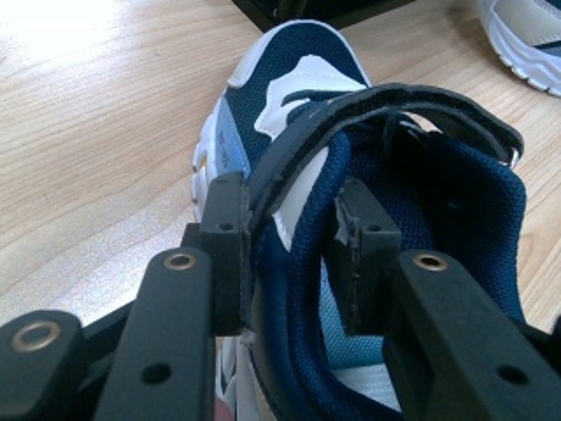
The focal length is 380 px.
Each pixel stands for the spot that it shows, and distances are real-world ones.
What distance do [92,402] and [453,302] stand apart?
0.06 m

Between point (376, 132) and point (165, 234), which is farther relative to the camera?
point (165, 234)

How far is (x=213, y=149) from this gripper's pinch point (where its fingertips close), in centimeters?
6.5

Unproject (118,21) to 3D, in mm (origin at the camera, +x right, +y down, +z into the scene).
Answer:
(-97, -113, 222)

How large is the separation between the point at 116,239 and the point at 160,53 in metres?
0.12

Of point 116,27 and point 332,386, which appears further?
point 116,27

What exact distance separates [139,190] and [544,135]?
27.3 centimetres

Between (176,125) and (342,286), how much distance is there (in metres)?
0.14

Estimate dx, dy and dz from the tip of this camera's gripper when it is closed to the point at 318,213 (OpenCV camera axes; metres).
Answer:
(0.010, 0.005, -0.016)

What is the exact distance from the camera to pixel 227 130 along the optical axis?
0.500 ft

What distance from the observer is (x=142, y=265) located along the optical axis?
0.521ft

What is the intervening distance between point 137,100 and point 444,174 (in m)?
0.16

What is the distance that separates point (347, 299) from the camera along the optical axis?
0.08m

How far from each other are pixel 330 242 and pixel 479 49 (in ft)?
0.95

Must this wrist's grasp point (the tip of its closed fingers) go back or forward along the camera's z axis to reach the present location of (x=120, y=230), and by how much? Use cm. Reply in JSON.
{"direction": "forward", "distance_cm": 5.5}

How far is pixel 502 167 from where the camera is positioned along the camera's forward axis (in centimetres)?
9.8

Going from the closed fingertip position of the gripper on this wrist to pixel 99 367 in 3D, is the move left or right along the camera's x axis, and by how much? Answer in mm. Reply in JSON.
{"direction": "left", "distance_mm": 29}

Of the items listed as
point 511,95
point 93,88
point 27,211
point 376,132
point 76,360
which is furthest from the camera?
point 511,95

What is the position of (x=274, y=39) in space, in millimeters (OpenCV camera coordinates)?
(-3, -80, 178)

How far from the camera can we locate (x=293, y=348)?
89 millimetres

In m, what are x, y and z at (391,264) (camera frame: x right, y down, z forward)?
(0.023, 0.011, 0.081)

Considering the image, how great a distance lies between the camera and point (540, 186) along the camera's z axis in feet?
0.81

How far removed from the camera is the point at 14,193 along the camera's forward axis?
158 mm

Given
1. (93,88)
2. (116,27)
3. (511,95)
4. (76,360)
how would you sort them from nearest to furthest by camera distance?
(76,360)
(93,88)
(116,27)
(511,95)

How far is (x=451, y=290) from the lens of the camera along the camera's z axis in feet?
0.22

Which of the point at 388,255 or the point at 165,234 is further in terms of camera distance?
the point at 165,234

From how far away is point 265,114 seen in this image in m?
0.15
